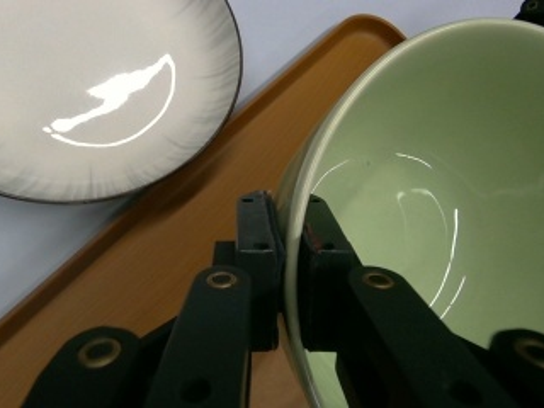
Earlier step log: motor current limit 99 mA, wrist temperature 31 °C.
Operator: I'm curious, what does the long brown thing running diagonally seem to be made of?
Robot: It seems to be made of wood.
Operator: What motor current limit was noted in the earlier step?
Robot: The motor current limit was 99 mA.
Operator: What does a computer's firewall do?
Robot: A firewall monitors network traffic and blocks connections that its rules don't allow.
Operator: What's farther from the viewpoint: the plate seen at <51, 94> or point <315, 80>?
Robot: point <315, 80>
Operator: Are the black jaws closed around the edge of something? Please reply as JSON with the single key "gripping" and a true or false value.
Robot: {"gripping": true}
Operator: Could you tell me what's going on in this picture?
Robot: A black gripper is pinching the rim of a glossy green bowl, with a long brown tray beneath it and a pale, dark-rimmed plate to the upper left.
Operator: Which is farther from the spot the photo was taken from, point <68, 260> or point <225, 153>?
Robot: point <225, 153>
Operator: Who is nearer to the camera, point <152, 311> or point <175, 53>?
Robot: point <152, 311>
